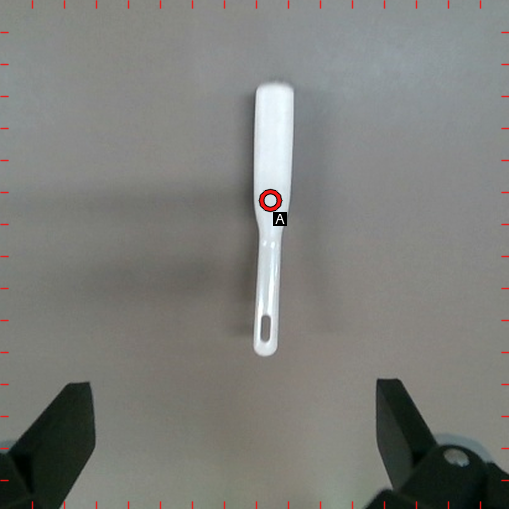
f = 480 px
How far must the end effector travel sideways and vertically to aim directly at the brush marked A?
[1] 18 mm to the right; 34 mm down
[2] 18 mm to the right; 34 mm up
[2] 18 mm to the right; 34 mm up
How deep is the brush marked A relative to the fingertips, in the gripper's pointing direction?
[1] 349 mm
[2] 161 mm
[1] 349 mm
